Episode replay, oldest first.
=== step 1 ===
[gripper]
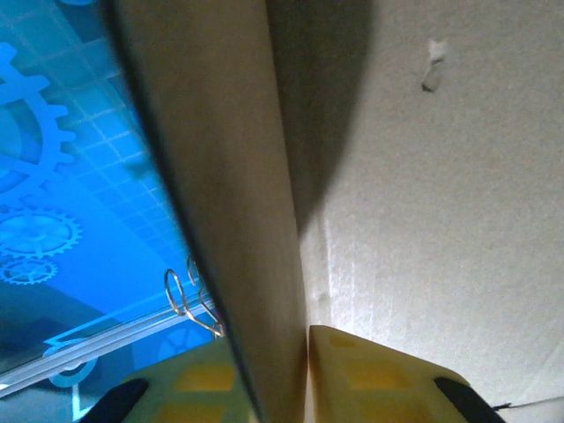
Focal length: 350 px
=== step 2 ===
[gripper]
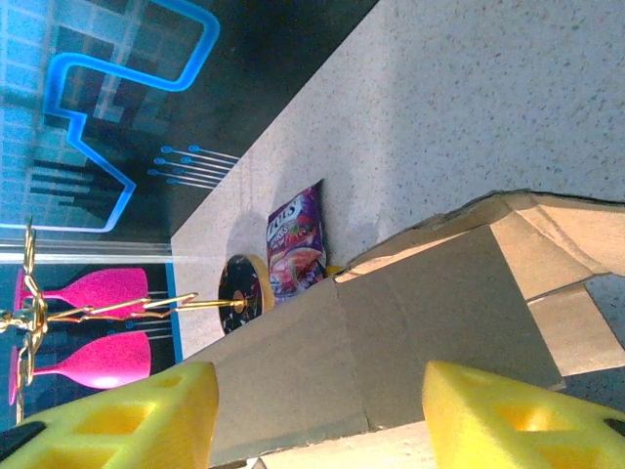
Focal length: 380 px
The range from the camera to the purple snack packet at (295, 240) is four hundred seventy-two millimetres.
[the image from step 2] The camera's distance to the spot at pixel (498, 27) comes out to three hundred thirty millimetres.
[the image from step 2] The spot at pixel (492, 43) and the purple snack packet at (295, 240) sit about two hundred eighty-seven millimetres from each other.
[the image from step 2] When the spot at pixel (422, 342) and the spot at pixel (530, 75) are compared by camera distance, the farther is the spot at pixel (530, 75).
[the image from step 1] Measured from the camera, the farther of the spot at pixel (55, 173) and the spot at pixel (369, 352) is the spot at pixel (55, 173).
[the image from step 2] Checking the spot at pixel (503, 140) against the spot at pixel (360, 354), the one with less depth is the spot at pixel (360, 354).
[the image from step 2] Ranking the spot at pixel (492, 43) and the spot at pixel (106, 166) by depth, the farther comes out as the spot at pixel (106, 166).
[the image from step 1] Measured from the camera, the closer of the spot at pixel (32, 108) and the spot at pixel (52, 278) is the spot at pixel (32, 108).
